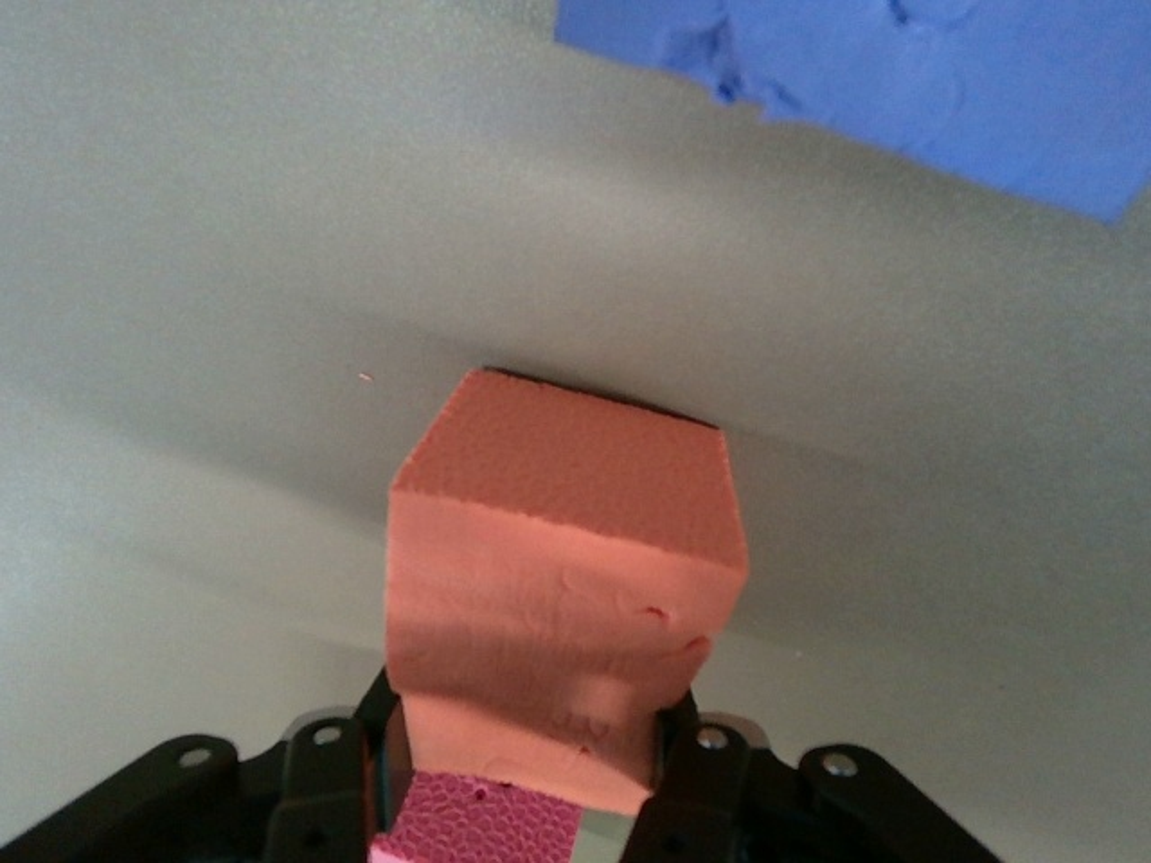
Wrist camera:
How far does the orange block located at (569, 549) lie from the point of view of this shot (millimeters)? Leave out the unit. 107
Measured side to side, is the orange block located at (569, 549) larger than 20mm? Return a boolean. true
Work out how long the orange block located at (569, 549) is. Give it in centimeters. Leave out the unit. 8
